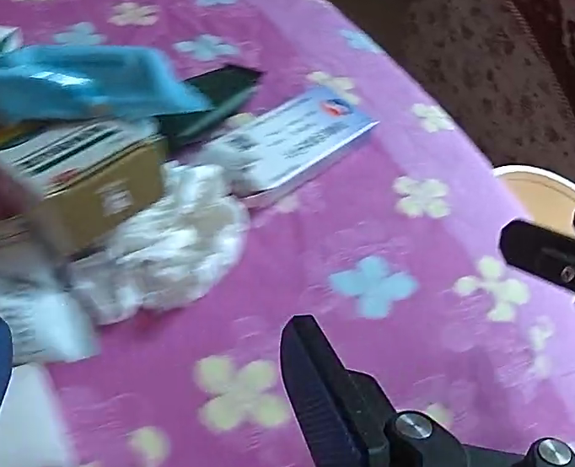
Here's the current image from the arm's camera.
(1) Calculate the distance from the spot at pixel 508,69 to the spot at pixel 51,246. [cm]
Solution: 87.1 cm
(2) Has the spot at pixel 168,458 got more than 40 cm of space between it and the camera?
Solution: no
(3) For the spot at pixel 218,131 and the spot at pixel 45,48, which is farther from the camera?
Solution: the spot at pixel 218,131
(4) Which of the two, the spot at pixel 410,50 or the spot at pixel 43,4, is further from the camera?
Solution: the spot at pixel 410,50
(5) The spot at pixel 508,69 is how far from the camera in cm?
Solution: 84.4 cm
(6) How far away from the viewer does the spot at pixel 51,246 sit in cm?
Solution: 19.8 cm
